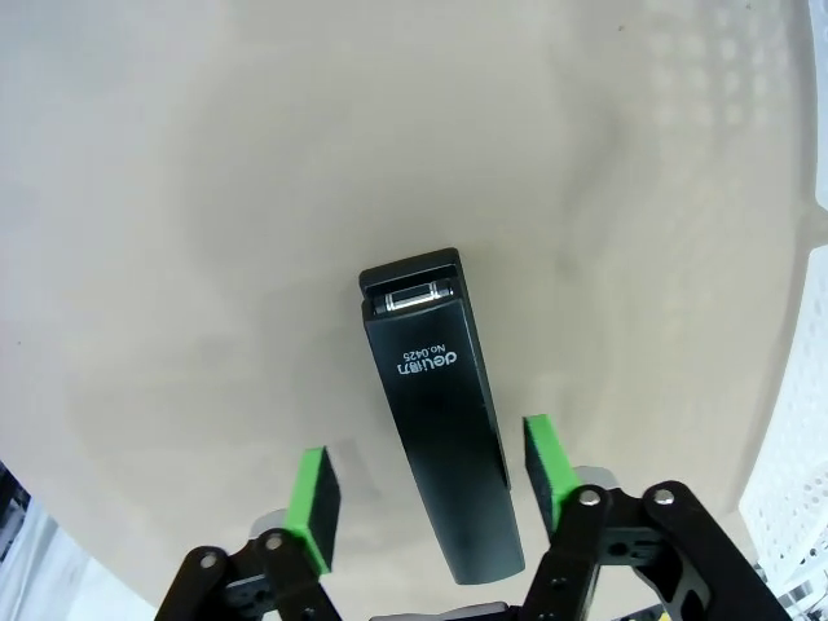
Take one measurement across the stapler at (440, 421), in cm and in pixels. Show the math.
Physical size ≈ 2.9 cm
Opposite edges: (399, 432), (494, 409)
Size in the image = √((494 - 399)² + (432 - 409)²) = 98 px
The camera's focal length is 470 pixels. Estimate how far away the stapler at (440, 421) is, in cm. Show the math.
Distance from the camera = focal length · physical size / size in the image = 470 · 2.9 / 98 = 13.9 cm
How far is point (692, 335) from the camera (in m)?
0.179
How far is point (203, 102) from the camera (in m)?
0.114
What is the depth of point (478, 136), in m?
0.130
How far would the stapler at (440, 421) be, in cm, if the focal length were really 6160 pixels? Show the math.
Distance from the camera = focal length · physical size / size in the image = 6160 · 2.9 / 98 = 182.3 cm
